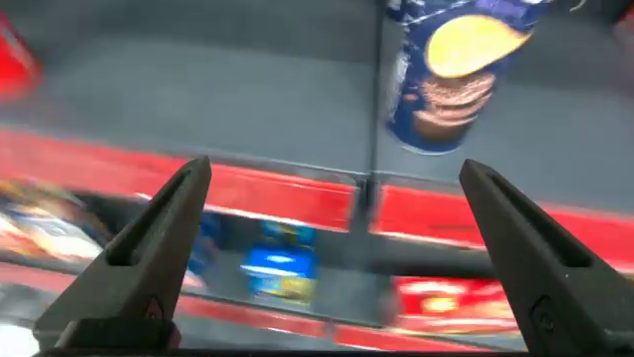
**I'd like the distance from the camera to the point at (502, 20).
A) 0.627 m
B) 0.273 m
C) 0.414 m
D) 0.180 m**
D

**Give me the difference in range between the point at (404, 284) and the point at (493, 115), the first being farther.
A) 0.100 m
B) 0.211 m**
B

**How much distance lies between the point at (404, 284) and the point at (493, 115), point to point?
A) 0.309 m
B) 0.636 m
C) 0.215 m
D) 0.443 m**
A

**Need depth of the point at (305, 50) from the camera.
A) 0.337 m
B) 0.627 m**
A

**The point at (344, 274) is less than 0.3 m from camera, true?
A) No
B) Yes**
A

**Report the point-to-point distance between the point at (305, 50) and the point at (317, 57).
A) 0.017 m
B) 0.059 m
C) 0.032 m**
A

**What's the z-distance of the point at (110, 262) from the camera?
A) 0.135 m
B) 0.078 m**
B

